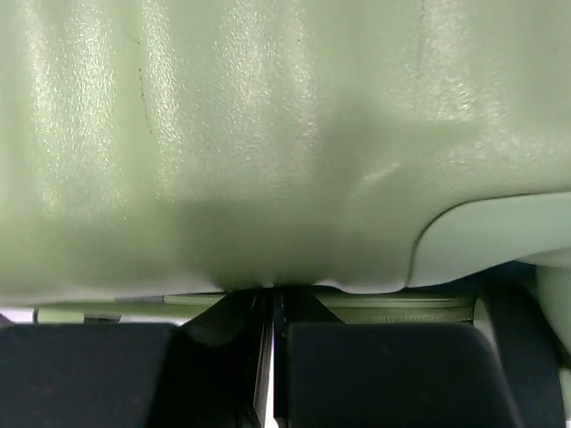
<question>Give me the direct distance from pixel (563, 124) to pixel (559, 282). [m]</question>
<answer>0.049 m.</answer>
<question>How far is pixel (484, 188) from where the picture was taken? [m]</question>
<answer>0.077 m.</answer>
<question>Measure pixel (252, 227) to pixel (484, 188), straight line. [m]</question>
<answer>0.055 m.</answer>
